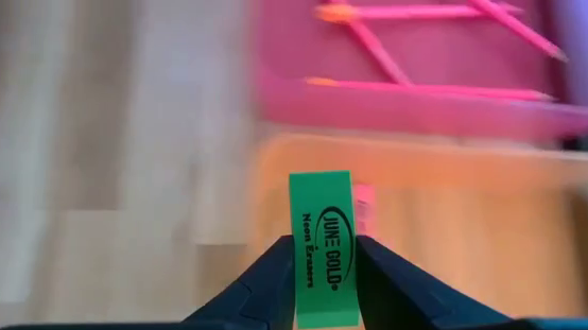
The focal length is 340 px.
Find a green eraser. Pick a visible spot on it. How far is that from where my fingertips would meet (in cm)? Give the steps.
Where the fingertips would meet: at (330, 250), depth: about 10.9 cm
Green eraser: at (322, 205), depth: about 10.2 cm
Ahead = object depth - fingertip depth = 10.2 - 10.9 = -0.7 cm
Right of the fingertips: about -0.3 cm
Down from the fingertips: about -1.5 cm
Straight-line distance = sqrt(ahead^2 + right^2 + down^2) = sqrt((-0.7)^2 + (-0.3)^2 + (-1.5)^2) = 1.7 cm
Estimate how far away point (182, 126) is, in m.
0.216
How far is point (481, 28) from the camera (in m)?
0.282
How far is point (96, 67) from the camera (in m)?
0.212
